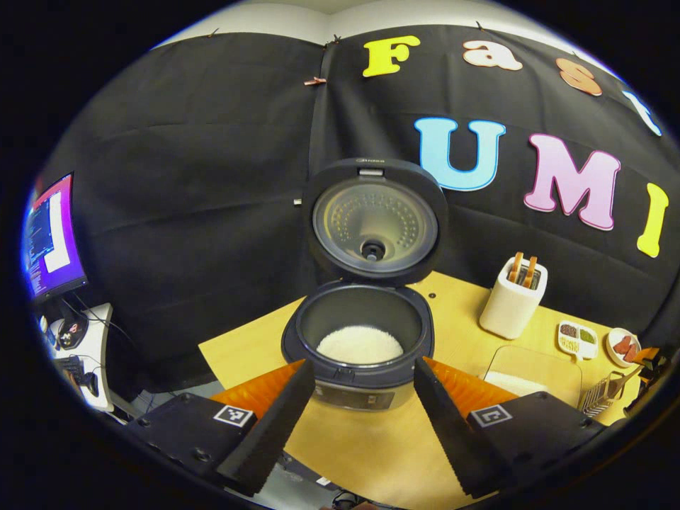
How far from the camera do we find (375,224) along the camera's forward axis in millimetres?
356

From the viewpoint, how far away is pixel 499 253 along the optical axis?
615 mm

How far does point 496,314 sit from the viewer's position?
41.7 cm

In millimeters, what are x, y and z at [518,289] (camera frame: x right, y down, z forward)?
(377, 83, 366)

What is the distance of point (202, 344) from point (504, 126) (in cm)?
112.6

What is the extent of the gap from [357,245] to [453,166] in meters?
0.54

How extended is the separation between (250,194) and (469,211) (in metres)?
0.82

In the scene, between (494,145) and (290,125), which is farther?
(290,125)

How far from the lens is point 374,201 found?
32.3 cm

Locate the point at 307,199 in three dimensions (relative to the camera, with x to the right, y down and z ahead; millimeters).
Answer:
(-50, -95, 330)

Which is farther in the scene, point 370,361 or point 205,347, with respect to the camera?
point 205,347

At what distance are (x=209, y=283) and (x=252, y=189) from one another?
1.512 ft

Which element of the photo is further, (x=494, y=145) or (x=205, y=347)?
(x=494, y=145)

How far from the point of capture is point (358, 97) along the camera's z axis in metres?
0.78

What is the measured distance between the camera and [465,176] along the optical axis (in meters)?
0.63

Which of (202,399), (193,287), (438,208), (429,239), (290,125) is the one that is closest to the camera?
(202,399)

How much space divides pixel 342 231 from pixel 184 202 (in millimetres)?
659

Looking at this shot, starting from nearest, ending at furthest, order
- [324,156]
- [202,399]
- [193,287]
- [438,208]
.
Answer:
1. [202,399]
2. [438,208]
3. [193,287]
4. [324,156]

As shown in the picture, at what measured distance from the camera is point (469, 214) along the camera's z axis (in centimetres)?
65.4

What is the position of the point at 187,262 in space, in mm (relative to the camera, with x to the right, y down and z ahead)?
(-585, 28, 720)

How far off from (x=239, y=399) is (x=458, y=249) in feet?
2.61

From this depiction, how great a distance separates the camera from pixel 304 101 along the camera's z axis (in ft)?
2.76

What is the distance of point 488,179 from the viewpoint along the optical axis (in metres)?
0.58
